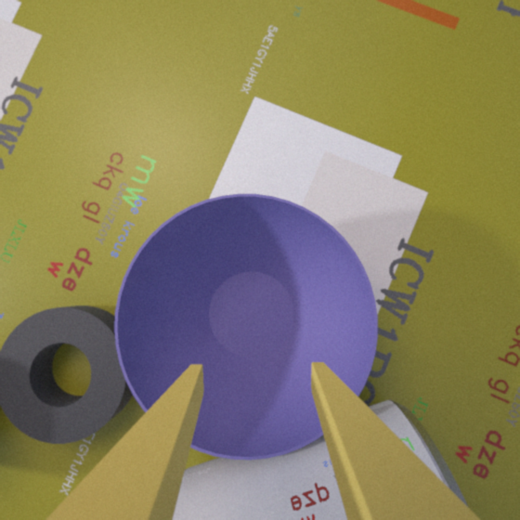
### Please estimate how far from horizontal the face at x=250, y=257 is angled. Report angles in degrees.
About 45°

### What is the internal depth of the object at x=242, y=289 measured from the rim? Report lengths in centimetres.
About 5 cm

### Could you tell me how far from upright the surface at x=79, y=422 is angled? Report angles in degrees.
About 90°

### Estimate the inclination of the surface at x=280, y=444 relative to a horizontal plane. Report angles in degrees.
About 80°

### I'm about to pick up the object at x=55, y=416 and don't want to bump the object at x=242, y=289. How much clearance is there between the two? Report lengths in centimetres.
About 2 cm

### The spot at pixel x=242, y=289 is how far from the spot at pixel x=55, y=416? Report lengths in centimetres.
About 11 cm

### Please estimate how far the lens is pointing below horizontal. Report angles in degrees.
About 85°

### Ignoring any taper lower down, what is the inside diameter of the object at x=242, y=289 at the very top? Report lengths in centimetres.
About 11 cm

